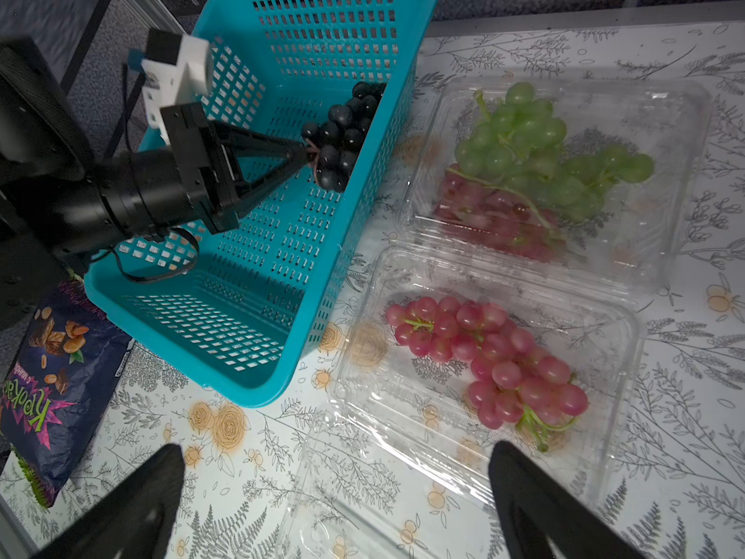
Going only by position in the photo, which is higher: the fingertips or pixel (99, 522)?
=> The fingertips
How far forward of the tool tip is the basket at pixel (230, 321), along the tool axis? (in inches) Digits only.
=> 8.5
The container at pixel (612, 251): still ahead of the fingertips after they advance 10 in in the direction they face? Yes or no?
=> No
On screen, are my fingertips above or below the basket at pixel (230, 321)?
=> Below
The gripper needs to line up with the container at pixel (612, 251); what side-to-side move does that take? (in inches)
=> right 8.5
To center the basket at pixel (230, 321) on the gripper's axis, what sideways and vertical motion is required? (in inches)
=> left 4.3 and down 3.7
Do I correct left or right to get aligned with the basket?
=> left
